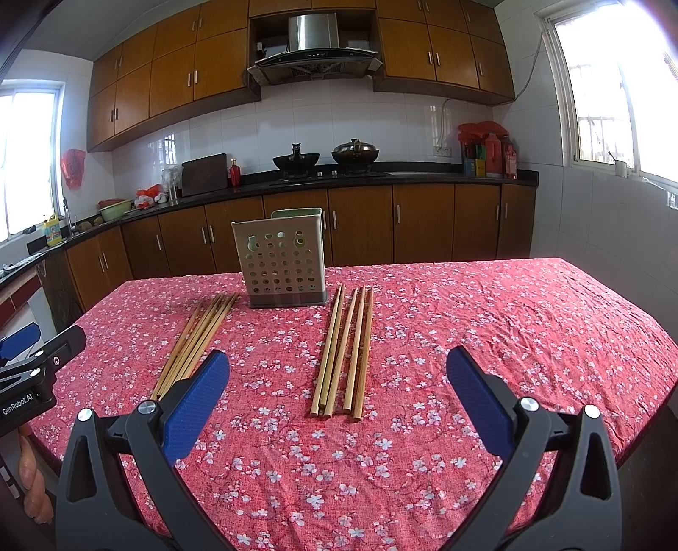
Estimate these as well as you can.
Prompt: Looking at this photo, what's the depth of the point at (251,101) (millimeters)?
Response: Close to 1647 mm.

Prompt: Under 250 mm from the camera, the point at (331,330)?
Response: no

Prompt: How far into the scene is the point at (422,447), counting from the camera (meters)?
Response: About 0.178 m from the camera.

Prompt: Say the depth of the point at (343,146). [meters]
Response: The camera is 1.585 m from the point at (343,146).

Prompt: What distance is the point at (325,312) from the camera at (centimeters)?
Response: Maybe 39.9 cm.

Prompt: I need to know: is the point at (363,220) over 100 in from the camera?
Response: no

